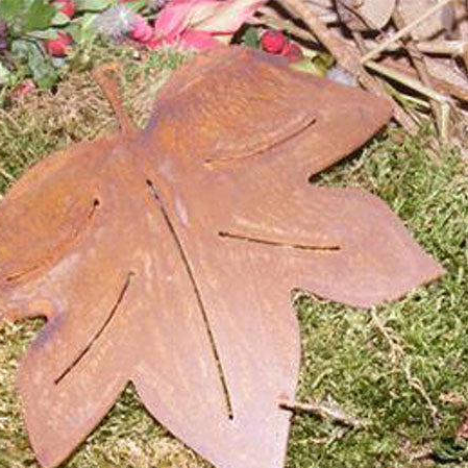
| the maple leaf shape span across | 5.5 inches |
